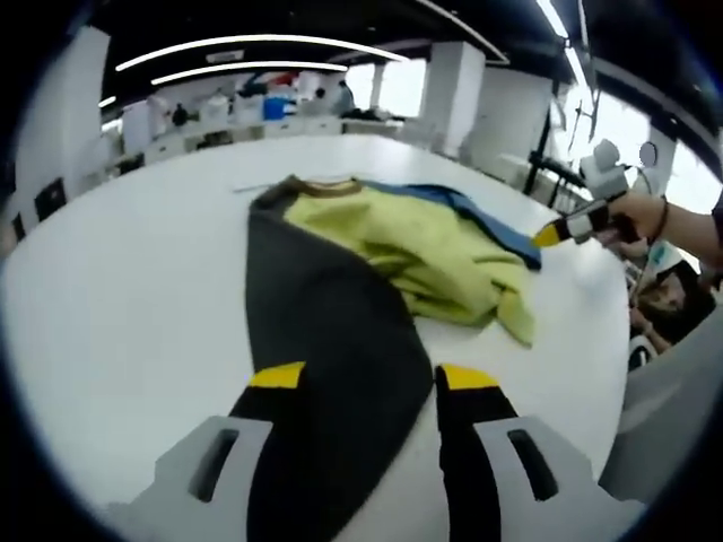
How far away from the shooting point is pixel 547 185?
56.90 inches

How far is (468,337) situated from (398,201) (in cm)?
24.4

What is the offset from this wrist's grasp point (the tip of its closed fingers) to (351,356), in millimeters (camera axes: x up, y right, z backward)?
(-3, -9, -11)

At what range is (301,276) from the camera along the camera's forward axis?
179mm

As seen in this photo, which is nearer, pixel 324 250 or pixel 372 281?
pixel 372 281

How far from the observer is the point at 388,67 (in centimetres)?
426.6

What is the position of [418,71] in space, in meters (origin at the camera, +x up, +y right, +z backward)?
(4.163, 1.023, -3.834)

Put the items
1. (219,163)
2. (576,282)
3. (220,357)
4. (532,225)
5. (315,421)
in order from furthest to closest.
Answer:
(219,163)
(532,225)
(576,282)
(220,357)
(315,421)

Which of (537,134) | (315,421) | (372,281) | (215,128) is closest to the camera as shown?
(315,421)

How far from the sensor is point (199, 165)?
1.636 ft

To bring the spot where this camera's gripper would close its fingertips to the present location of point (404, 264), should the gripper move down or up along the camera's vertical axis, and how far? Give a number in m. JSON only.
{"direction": "up", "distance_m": 0.051}

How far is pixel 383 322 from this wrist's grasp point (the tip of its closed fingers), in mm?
36

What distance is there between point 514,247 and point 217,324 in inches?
13.13

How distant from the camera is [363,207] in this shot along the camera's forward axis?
9.14 inches

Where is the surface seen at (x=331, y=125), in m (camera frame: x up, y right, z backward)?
(1.419, -0.399, -2.123)

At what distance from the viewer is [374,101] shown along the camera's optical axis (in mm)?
4802

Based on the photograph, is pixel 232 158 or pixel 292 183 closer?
pixel 292 183

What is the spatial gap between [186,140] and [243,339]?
2.294m

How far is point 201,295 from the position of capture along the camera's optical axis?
16.7 cm

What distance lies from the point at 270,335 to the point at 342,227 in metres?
0.141

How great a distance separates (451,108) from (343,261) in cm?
434.2

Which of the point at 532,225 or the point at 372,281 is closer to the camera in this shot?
the point at 372,281

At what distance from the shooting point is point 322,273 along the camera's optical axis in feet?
0.585

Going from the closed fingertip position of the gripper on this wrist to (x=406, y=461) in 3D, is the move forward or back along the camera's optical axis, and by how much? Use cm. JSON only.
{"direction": "back", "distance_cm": 2.9}

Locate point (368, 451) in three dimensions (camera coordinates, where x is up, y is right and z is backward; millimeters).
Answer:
(-94, -1, -95)

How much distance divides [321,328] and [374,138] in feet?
3.459

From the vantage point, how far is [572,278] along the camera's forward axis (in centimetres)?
26.1
